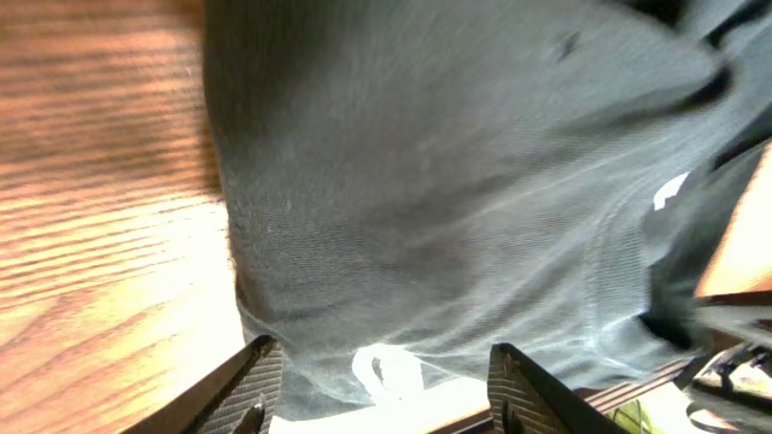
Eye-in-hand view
**Question:** You're trying to reach the cloth seen at (456, 136). Move left or right? Reply in plain English.
**Answer:** My answer: right.

**Question:** How far is the cloth seen at (456, 136) from the tool's pointing line, up or down, in the wrist camera image? Reply in plain English.
**Answer:** Estimate: 45 millimeters up.

**Question:** Advance the TCP 20 millimeters along its approach direction: would it remain short of the cloth seen at (456, 136)?
**Answer:** Yes

